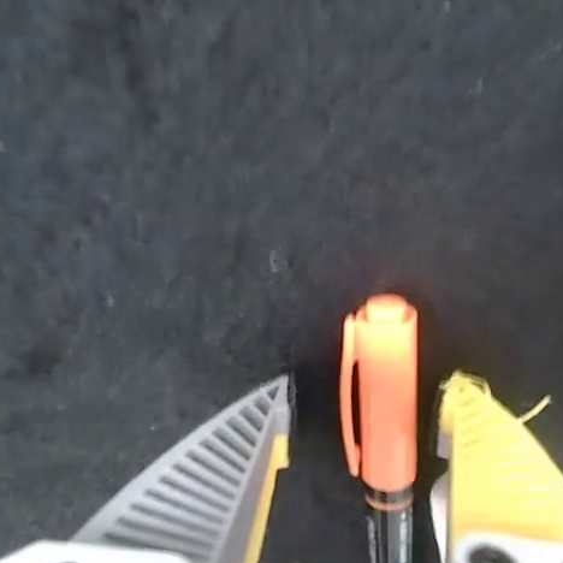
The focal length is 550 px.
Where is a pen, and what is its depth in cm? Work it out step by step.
Position in the image: (380, 333)
Edge pixels: (343, 436), (416, 436)
Span in the image = 416 - 343 = 73 px
Real span: about 1.7 cm
Depth = focal length * real span / span in the image = 550 * 1.7 / 73 = 12.8 cm
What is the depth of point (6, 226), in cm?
11.6
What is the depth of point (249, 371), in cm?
12.9
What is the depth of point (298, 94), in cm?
10.9
